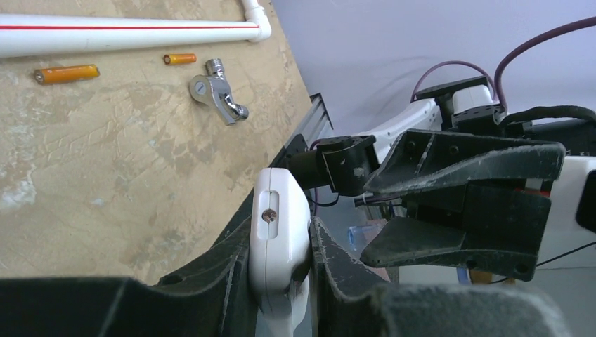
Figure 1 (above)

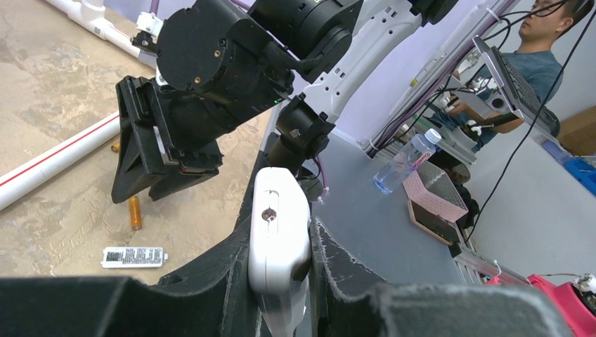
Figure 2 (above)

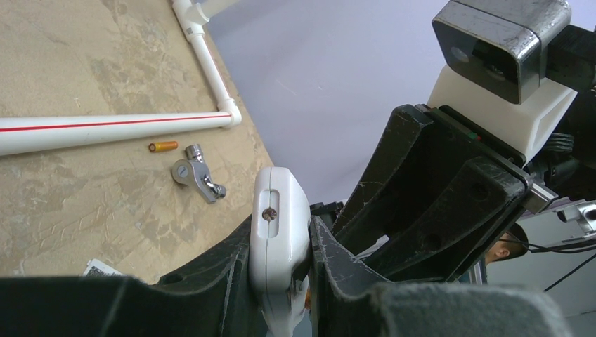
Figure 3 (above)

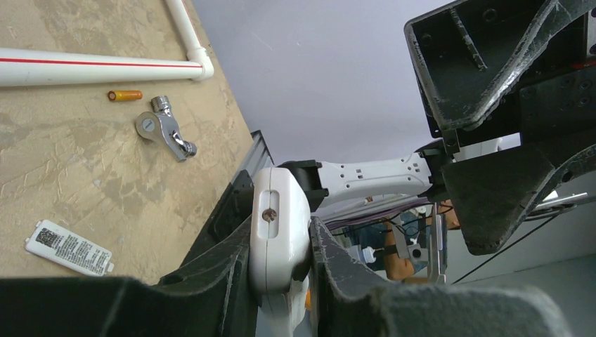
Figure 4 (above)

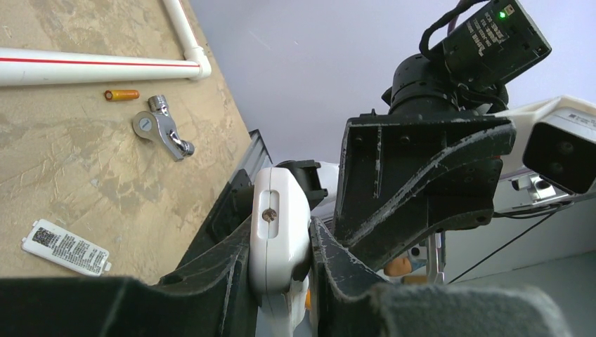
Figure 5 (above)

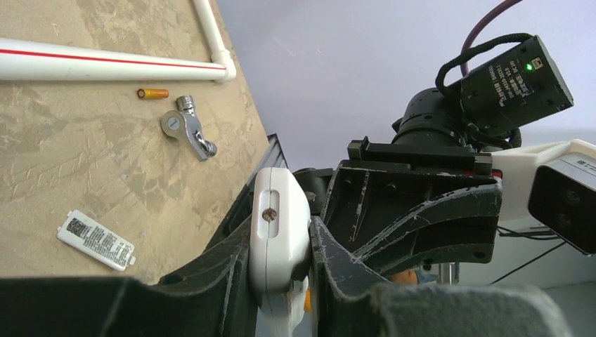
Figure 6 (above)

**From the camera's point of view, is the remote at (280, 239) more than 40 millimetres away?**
yes

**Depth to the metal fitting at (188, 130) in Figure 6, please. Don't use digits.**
three hundred thirty-eight millimetres

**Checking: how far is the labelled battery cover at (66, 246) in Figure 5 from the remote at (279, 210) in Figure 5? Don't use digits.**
two hundred two millimetres

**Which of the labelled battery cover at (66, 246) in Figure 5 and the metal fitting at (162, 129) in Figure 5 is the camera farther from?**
the metal fitting

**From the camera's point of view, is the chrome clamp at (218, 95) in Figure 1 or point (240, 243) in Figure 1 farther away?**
the chrome clamp at (218, 95) in Figure 1

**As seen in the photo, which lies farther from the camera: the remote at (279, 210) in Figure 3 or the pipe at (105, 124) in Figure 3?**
the pipe

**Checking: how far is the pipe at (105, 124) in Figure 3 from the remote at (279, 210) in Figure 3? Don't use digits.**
two hundred forty-one millimetres

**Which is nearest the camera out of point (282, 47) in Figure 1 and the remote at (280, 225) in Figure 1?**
the remote at (280, 225) in Figure 1

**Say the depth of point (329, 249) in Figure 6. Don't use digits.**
ninety-eight millimetres

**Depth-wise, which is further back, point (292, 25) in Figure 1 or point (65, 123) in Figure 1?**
point (292, 25) in Figure 1

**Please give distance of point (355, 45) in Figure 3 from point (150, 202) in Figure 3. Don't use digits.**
five hundred fifty-two millimetres

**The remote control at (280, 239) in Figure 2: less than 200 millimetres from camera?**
yes

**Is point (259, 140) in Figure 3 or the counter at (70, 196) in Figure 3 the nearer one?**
the counter at (70, 196) in Figure 3

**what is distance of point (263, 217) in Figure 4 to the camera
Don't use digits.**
one hundred four millimetres

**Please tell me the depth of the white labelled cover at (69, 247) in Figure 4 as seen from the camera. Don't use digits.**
two hundred seventeen millimetres

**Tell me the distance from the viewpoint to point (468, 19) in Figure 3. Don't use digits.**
one hundred fifteen millimetres

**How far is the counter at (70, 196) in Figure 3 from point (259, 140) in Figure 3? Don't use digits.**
four hundred seventy-five millimetres

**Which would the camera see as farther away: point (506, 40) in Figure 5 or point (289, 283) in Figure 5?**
point (506, 40) in Figure 5

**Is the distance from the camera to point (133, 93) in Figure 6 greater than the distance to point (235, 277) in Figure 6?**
yes

